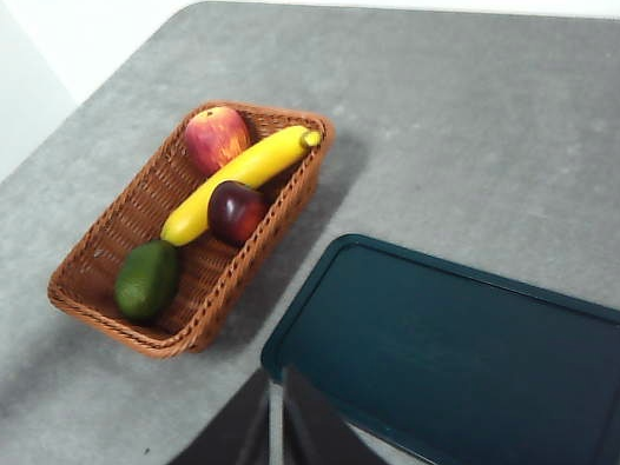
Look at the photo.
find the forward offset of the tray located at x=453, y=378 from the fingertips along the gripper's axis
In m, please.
0.240 m.
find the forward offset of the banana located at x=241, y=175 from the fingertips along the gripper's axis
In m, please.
0.421 m.
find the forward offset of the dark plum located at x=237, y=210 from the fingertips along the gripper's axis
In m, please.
0.370 m.
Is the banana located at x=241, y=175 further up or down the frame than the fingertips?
Up.
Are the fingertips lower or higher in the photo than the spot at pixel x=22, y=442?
Higher.
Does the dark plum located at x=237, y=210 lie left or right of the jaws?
Left.
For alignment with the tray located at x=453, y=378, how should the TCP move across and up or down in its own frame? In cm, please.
Right: 13.6 cm, down: 16.0 cm.
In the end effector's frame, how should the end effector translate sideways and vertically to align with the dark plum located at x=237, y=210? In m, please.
Left: 0.033 m, down: 0.065 m.
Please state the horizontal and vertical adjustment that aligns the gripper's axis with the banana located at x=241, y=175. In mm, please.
Left: 32 mm, down: 44 mm.
